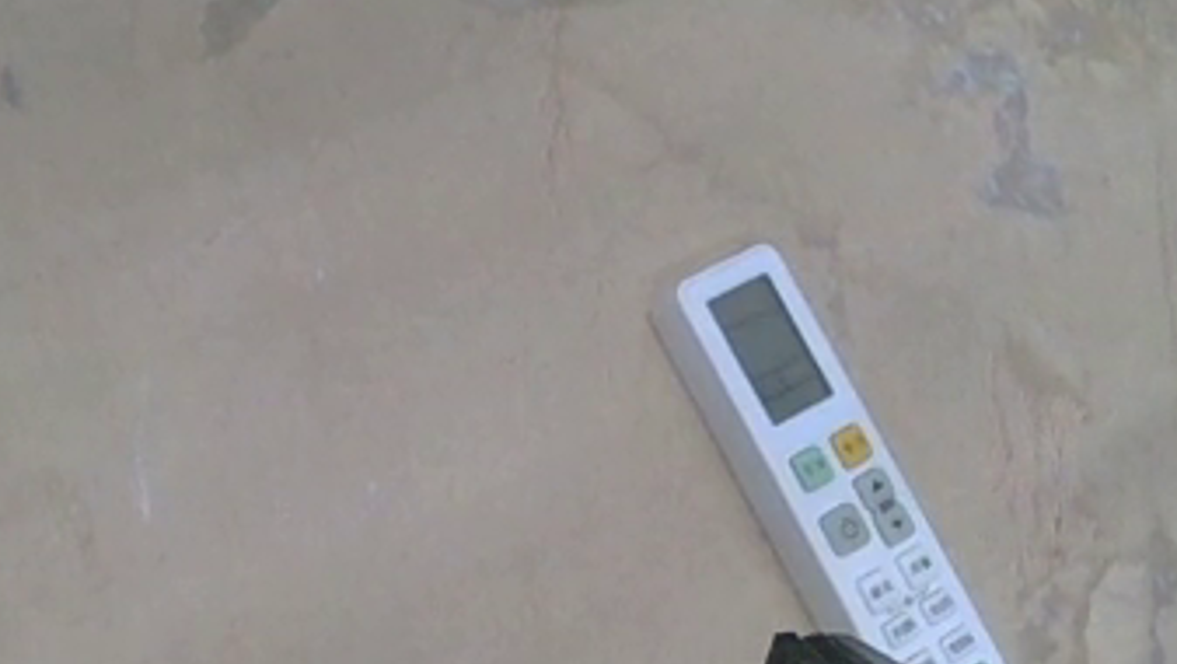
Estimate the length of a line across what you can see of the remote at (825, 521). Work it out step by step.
Real span ≈ 4.1 cm
Endpoints: (775, 550), (906, 477)
Apparent span = sqrt((906 - 775)^2 + (550 - 477)^2) = 150 px
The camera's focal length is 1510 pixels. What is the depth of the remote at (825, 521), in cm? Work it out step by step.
Depth = focal length * real span / apparent span = 1510 * 4.1 / 150 = 41.3 cm
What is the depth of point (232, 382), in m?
0.379
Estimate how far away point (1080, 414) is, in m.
0.447
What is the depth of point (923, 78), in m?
0.462
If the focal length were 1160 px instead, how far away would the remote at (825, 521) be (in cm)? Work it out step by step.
Depth = focal length * real span / apparent span = 1160 * 4.1 / 150 = 31.7 cm
